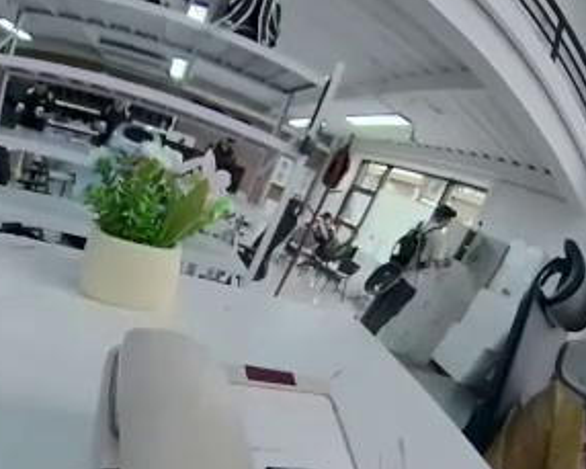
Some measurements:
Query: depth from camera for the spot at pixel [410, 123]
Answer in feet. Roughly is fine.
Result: 12 ft.
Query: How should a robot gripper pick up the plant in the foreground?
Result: It should grasp the cream-coloured pot gently by its sides and keep it upright, avoiding the leaves and flowers.
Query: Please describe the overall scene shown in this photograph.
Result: The photograph shows a tilted view of a bright indoor workspace with white surfaces and metal shelving. A telephone and a potted plant with green leaves and pale flowers rest on a white surface in the foreground. Several people, chairs and a large window are visible in the background.
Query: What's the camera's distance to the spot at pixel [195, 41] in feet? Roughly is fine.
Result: Around 6 ft.
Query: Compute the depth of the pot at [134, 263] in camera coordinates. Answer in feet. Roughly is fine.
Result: I'd estimate 1 ft.
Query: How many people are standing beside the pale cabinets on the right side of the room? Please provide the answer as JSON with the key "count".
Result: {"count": 1}
